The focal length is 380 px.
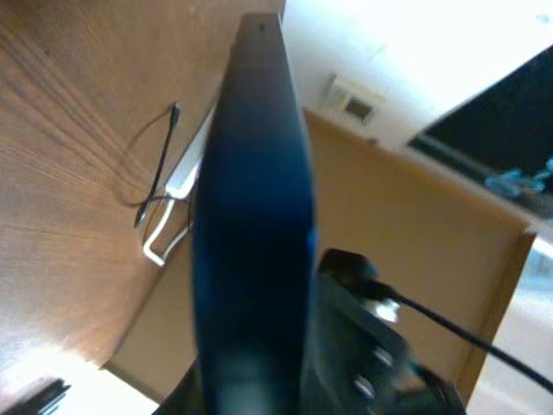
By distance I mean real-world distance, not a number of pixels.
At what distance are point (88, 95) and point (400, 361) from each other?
0.903 ft

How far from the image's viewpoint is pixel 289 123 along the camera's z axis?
0.062 meters

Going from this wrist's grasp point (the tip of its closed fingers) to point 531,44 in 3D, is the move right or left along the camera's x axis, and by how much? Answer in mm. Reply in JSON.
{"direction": "right", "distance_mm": 349}

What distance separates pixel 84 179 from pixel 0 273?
0.324 ft

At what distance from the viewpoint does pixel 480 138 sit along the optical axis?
2.554ft

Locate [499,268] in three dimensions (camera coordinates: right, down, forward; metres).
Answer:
(0.575, 0.156, 0.985)

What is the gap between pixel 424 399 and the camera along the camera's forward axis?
0.274 metres

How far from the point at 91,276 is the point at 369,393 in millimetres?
379

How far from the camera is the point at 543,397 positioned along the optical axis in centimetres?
206.0

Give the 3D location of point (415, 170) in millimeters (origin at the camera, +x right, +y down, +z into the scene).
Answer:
(372, -101, 1022)

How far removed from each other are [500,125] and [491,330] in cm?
51.8

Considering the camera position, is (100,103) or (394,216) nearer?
(100,103)

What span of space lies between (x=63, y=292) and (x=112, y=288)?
171 millimetres

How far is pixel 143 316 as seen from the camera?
2.936 ft

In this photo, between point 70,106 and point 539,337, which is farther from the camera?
point 539,337

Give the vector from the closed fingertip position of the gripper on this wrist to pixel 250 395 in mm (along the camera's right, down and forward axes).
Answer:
(1, -4, -36)

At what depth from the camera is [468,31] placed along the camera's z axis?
539 mm

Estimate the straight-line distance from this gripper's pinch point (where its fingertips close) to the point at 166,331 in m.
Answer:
0.880

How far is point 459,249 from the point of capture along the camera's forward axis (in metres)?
0.984

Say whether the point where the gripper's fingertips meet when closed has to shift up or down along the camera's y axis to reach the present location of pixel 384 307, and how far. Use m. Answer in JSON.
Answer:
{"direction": "down", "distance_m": 0.043}

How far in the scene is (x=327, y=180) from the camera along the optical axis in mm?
998

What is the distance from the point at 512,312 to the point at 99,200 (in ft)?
7.676

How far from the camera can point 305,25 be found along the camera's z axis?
0.700m

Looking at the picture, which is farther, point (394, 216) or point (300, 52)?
point (394, 216)

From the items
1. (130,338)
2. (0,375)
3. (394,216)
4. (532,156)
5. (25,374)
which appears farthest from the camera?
(394,216)

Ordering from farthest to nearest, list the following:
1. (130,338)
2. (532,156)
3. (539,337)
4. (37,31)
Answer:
(539,337) → (130,338) → (532,156) → (37,31)

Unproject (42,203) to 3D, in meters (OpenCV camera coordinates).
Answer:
(-0.181, -0.003, 0.279)
